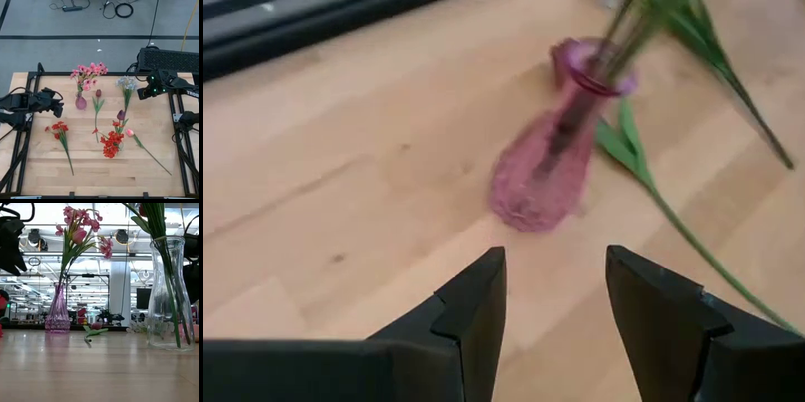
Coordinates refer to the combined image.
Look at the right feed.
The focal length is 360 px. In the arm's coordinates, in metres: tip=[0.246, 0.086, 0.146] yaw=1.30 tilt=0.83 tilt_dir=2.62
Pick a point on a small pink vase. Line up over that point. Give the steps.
Small pink vase: pixel (545, 168)
Spot straight below the gripper: (476, 328)
Gap right in the picture ≈ 0.028 m
Gap up in the picture ≈ 0.088 m
Picture right, in the arm's axes = (cos(yaw), sin(yaw)) = (cos(1.30), sin(1.30)) = (0.267, 0.964)
Picture up, in the arm's axes = (-sin(yaw), cos(yaw)) = (-0.964, 0.267)
Move = gap right × picture right + gap up × picture up = 0.028 × (0.267, 0.964) + 0.088 × (-0.964, 0.267) = (-0.077, 0.050) m
Goal = tip + move = (0.246, 0.086) + (-0.077, 0.050) = (0.169, 0.136) m
Length of the move = √((-0.077)² + 0.050²) = 0.092 m
Lined up to begin with (within 0.02 m)? 0.092 ≥ 0.02, so no
